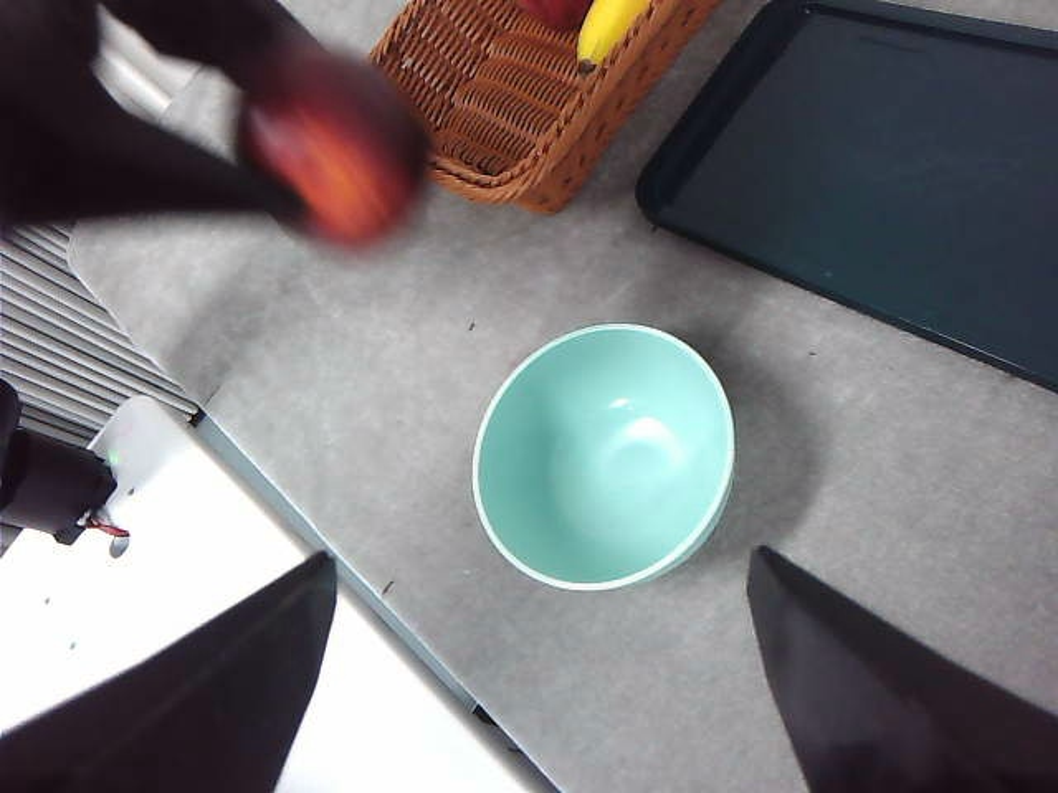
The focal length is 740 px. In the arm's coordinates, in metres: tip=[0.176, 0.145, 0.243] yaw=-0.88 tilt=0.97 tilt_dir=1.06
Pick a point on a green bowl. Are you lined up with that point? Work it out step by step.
Green bowl: at (604, 453)
Spot straight below the gripper: (798, 713)
Gap right in the picture ≈ -0.073 m
Gap up in the picture ≈ 0.121 m
Picture right, in the arm's axes = (cos(yaw), sin(yaw)) = (cos(-0.88), sin(-0.88)) = (0.637, -0.771)
Picture up, in the arm's axes = (-sin(yaw), cos(yaw)) = (0.771, 0.637)
Move = gap right · picture right + gap up · picture up = -0.073 · (0.637, -0.771) + 0.121 · (0.771, 0.637) = (0.047, 0.133) m
Target = tip + move = (0.176, 0.145) + (0.047, 0.133) = (0.223, 0.278) m
Length of the move = √(0.047² + 0.133²) = 0.141 m
Lined up (within 0.02 m)? 0.141 ≥ 0.02, so no
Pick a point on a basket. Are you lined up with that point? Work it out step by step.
Basket: at (523, 124)
Spot straight below the gripper: (798, 713)
Gap right in the picture ≈ -0.112 m
Gap up in the picture ≈ 0.353 m
Picture right, in the arm's axes = (cos(yaw), sin(yaw)) = (cos(-0.88), sin(-0.88)) = (0.637, -0.771)
Picture up, in the arm's axes = (-sin(yaw), cos(yaw)) = (0.771, 0.637)
Move = gap right · picture right + gap up · picture up = -0.112 · (0.637, -0.771) + 0.353 · (0.771, 0.637) = (0.201, 0.311) m
Target = tip + move = (0.176, 0.145) + (0.201, 0.311) = (0.377, 0.456) m
Length of the move = √(0.201² + 0.311²) = 0.370 m
Lined up (within 0.02 m)? 0.370 ≥ 0.02, so no
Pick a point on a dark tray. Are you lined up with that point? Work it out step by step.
Dark tray: at (865, 152)
Spot straight below the gripper: (798, 713)
Gap right in the picture ≈ 0.075 m
Gap up in the picture ≈ 0.254 m
Picture right, in the arm's axes = (cos(yaw), sin(yaw)) = (cos(-0.88), sin(-0.88)) = (0.637, -0.771)
Picture up, in the arm's axes = (-sin(yaw), cos(yaw)) = (0.771, 0.637)
Move = gap right · picture right + gap up · picture up = 0.075 · (0.637, -0.771) + 0.254 · (0.771, 0.637) = (0.244, 0.104) m
Target = tip + move = (0.176, 0.145) + (0.244, 0.104) = (0.420, 0.249) m
Length of the move = √(0.244² + 0.104²) = 0.265 m
Lined up (within 0.02 m)? 0.265 ≥ 0.02, so no
